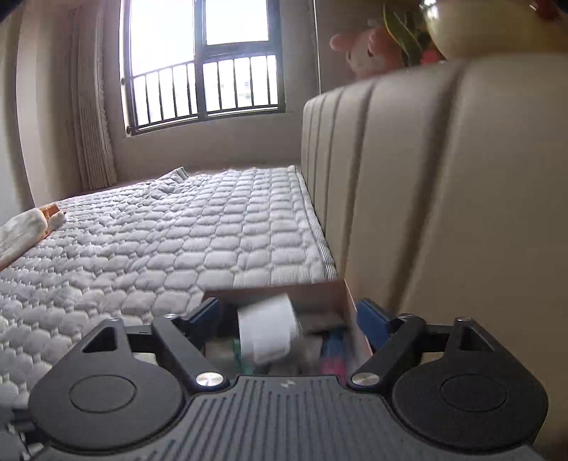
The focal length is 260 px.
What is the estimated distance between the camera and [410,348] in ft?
0.23

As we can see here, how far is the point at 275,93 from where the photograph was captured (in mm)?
1908

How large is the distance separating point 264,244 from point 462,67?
52.3 centimetres

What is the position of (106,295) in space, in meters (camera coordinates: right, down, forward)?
(-0.375, 0.116, 0.442)

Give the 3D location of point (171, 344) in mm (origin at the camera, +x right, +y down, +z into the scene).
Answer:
(-35, 32, 69)

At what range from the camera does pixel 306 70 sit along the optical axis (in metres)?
1.77

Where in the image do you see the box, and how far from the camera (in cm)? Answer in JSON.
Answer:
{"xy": [320, 294], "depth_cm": 36.4}

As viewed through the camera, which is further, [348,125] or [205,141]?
[205,141]

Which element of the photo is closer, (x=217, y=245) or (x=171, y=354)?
(x=171, y=354)

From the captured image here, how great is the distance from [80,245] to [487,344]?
36.42 inches

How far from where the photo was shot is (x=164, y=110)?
1.89 metres

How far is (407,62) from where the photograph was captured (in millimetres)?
648

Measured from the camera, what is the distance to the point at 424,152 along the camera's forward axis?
180 mm

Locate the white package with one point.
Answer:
(268,328)

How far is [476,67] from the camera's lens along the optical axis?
0.366 feet

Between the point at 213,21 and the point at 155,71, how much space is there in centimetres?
65.2

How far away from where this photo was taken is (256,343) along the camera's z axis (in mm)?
279

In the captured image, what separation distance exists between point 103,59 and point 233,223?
2360 millimetres

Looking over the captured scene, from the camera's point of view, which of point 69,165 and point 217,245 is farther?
point 69,165

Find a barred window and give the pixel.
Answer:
(206, 85)
